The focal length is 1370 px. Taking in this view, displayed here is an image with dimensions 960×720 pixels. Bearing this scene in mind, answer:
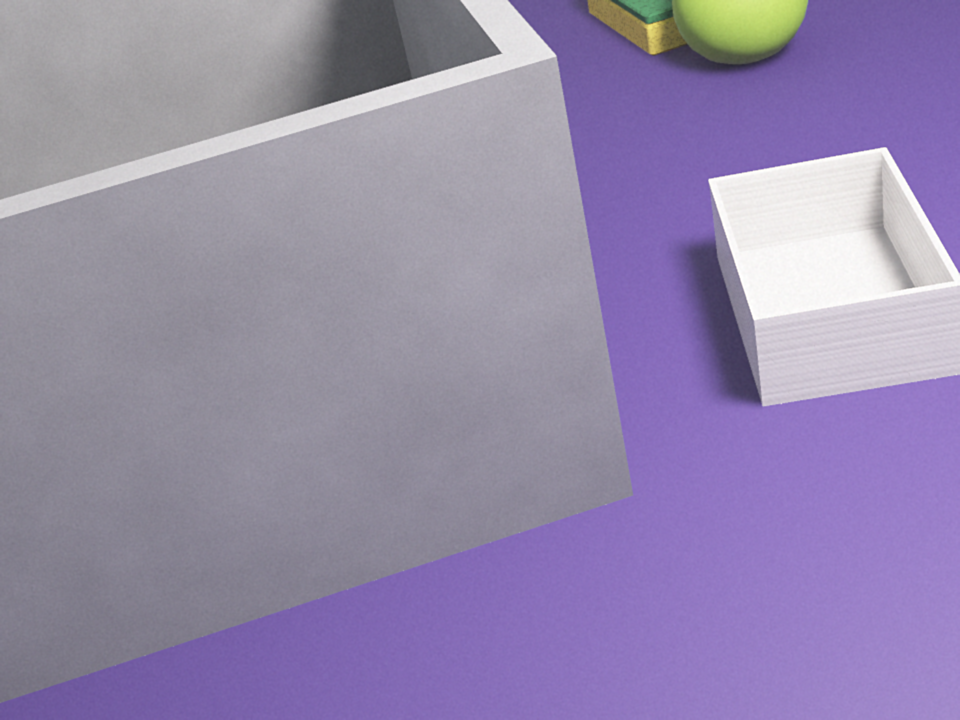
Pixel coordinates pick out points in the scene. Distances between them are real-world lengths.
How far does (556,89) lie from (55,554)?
0.22m

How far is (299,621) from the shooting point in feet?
1.55

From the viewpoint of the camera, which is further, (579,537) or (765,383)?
(765,383)

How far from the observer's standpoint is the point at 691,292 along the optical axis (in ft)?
1.94

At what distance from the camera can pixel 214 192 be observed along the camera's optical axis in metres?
0.39

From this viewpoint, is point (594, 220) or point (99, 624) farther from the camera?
point (594, 220)

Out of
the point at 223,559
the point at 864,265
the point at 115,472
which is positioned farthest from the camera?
the point at 864,265

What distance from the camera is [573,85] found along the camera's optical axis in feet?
2.59

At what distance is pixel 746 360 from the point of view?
54.5 cm

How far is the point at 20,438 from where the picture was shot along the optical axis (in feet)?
1.38

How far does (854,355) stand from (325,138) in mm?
224

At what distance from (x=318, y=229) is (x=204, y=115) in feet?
0.84

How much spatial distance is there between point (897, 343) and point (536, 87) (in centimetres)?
18.6

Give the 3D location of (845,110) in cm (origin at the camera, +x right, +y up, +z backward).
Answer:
(18.7, 12.7, -70.0)

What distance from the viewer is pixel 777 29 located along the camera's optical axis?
734 mm

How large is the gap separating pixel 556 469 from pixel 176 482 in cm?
13.0

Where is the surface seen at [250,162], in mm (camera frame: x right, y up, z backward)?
(-65, 56, -391)

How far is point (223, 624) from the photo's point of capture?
18.78 inches

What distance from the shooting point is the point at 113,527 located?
44.5 cm

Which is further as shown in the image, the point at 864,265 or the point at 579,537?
the point at 864,265

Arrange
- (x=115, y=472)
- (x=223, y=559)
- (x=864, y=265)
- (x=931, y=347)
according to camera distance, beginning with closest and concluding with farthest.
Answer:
1. (x=115, y=472)
2. (x=223, y=559)
3. (x=931, y=347)
4. (x=864, y=265)

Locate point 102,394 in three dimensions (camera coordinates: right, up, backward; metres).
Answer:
(-0.115, -0.011, -0.418)

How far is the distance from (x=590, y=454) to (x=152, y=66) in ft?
0.94
